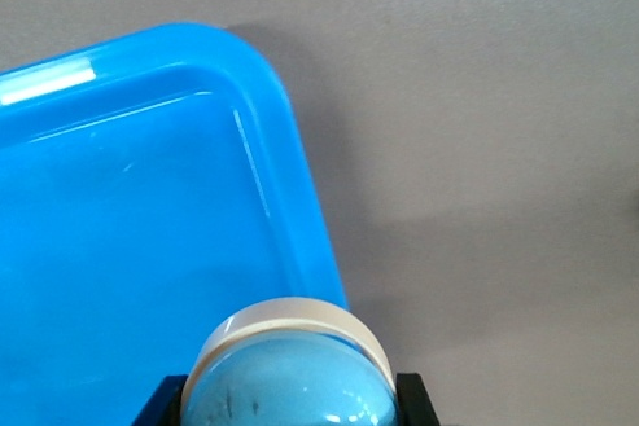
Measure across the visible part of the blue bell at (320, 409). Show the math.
Physical size: about 5.6 cm
Edges: (180, 409), (397, 409)
Size in the image = 397 - 180 = 217 px
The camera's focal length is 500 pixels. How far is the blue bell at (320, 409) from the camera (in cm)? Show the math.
Depth = focal length * physical size / size in the image = 500 * 5.6 / 217 = 12.9 cm
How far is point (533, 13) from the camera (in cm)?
19.1
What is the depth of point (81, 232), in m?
0.216
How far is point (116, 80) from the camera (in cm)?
16.9
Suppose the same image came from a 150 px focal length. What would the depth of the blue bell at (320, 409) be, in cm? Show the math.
Depth = focal length * physical size / size in the image = 150 * 5.6 / 217 = 3.9 cm
